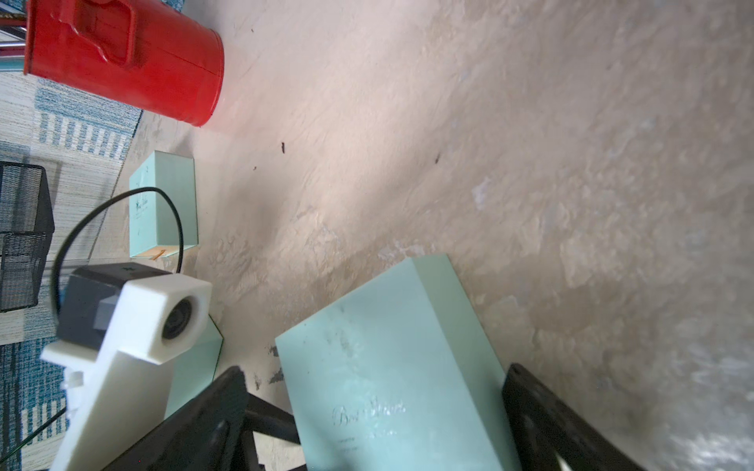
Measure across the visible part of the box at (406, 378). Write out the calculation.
Real size: about 9.9 cm
Opposite edges: (291, 405), (496, 357)
Size in pixels = sqrt((496 - 291)^2 + (405 - 357)^2) = 211 px
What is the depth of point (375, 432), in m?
0.103
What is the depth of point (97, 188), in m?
0.546
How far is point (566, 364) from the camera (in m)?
0.098
